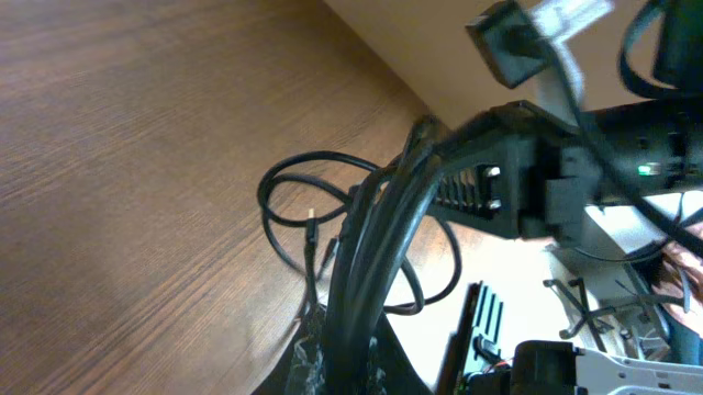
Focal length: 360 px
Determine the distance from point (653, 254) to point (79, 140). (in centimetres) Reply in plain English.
The segment joining point (653, 254) and point (79, 140) has a length of 260.9 cm.
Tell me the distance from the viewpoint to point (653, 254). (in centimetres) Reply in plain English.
Measured from the camera, point (653, 254) is 200.6 cm away.
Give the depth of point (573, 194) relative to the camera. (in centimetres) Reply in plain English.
Seen from the camera, point (573, 194) lies at a depth of 18.4 cm.
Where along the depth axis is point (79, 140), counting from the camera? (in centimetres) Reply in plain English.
Point (79, 140) lies at roughly 36.7 cm from the camera.
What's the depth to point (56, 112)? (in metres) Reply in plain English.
The distance from the camera to point (56, 112) is 0.368 m.
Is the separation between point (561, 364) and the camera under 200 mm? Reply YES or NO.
NO.
